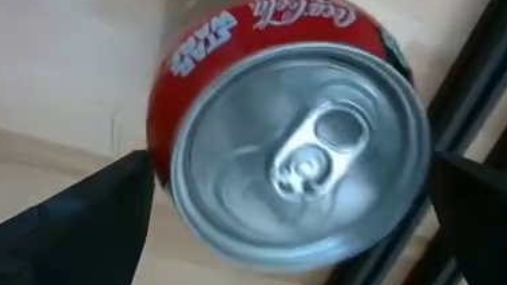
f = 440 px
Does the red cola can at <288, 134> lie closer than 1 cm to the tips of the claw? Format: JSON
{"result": false}

